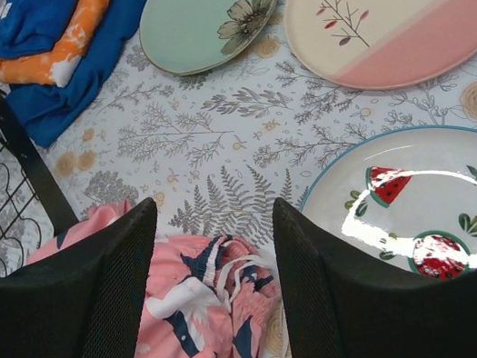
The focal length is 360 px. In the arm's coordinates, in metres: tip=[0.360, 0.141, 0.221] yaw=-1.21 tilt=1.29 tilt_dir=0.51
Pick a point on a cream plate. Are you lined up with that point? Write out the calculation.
Cream plate: at (414, 196)
Going straight down, the gripper lands at: (317, 257)
Gap right in the image ≈ 0.086 m
Gap up in the image ≈ 0.041 m
Image right, in the arm's axes = (cos(yaw), sin(yaw)) = (cos(-1.21), sin(-1.21)) = (0.353, -0.936)
Image up, in the arm's axes = (-sin(yaw), cos(yaw)) = (0.936, 0.353)
Move = gap right × image right + gap up × image up = 0.086 × (0.353, -0.936) + 0.041 × (0.936, 0.353) = (0.069, -0.066) m
Target = tip + move = (0.360, 0.141) + (0.069, -0.066) = (0.429, 0.075) m
Distance to move = √(0.069² + (-0.066)²) = 0.095 m
Lined up (within 0.02 m)? 0.095 ≥ 0.02, so no
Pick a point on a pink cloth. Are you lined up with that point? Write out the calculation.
Pink cloth: at (102, 216)
Going straight down, the gripper lands at: (317, 257)
Gap right in the image ≈ -0.207 m
Gap up in the image ≈ 0.045 m
Image right, in the arm's axes = (cos(yaw), sin(yaw)) = (cos(-1.21), sin(-1.21)) = (0.353, -0.936)
Image up, in the arm's axes = (-sin(yaw), cos(yaw)) = (0.936, 0.353)
Move = gap right × image right + gap up × image up = -0.207 × (0.353, -0.936) + 0.045 × (0.936, 0.353) = (-0.031, 0.210) m
Target = tip + move = (0.360, 0.141) + (-0.031, 0.210) = (0.329, 0.351) m
Distance to move = √((-0.031)² + 0.210²) = 0.212 m
Lined up (within 0.02 m)? 0.212 ≥ 0.02, so no
